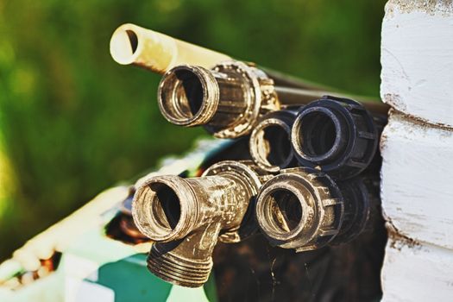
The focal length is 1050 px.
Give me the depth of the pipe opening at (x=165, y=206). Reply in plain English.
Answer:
The pipe opening at (x=165, y=206) sits about 25.0 inches away.
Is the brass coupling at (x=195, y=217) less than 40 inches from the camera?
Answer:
yes
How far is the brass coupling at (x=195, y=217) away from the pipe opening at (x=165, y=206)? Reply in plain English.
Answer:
Straight line: 1.2 inches.
